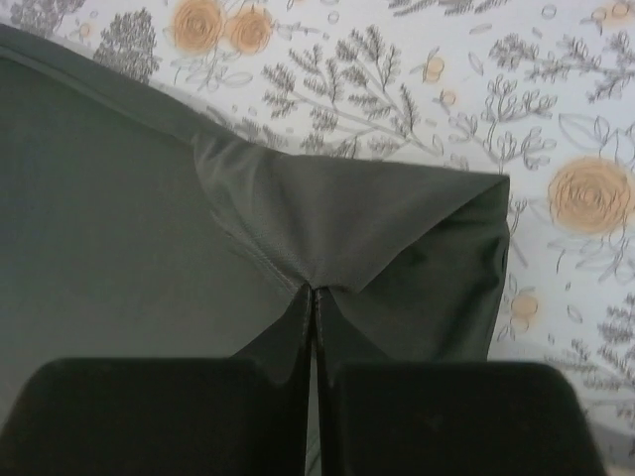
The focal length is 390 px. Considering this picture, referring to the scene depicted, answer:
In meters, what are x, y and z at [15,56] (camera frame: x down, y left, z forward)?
(-0.142, 0.231, 0.295)

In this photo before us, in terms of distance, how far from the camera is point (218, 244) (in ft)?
0.858

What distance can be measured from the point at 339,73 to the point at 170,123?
11.6 centimetres

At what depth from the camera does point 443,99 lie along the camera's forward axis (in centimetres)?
21.8

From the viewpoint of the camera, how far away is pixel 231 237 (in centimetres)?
25.2

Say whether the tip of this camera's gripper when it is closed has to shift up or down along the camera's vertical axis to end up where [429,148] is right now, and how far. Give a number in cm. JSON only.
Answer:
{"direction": "up", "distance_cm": 7.3}

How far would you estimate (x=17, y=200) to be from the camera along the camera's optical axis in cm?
31.0

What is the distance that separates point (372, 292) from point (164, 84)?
20.2cm

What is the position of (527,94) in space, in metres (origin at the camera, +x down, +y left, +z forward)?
(-0.079, -0.111, 0.205)

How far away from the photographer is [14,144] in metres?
0.309

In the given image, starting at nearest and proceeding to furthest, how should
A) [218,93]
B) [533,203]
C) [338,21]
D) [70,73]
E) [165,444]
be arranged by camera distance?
1. [165,444]
2. [533,203]
3. [338,21]
4. [218,93]
5. [70,73]

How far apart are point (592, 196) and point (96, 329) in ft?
1.089

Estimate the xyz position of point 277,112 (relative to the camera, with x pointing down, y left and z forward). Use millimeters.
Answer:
(-82, 26, 247)

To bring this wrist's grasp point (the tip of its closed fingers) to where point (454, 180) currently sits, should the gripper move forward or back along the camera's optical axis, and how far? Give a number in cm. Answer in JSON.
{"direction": "forward", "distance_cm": 4.7}

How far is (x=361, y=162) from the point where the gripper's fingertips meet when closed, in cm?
8.9

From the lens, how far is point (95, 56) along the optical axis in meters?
0.286

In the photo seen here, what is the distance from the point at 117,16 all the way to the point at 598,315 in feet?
1.191

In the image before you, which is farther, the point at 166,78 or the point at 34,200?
the point at 34,200

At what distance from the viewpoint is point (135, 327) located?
28.0 cm

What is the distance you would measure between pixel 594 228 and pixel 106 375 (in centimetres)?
23.1

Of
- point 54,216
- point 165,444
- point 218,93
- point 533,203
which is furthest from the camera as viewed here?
point 54,216

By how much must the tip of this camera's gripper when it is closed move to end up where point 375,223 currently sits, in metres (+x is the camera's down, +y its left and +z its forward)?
(-0.028, -0.027, 0.026)

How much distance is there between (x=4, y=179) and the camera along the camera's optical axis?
1.027ft

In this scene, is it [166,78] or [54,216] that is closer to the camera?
[166,78]

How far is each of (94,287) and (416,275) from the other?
9.23 inches

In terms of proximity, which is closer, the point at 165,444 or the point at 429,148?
the point at 165,444

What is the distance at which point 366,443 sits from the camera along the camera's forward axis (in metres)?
0.030
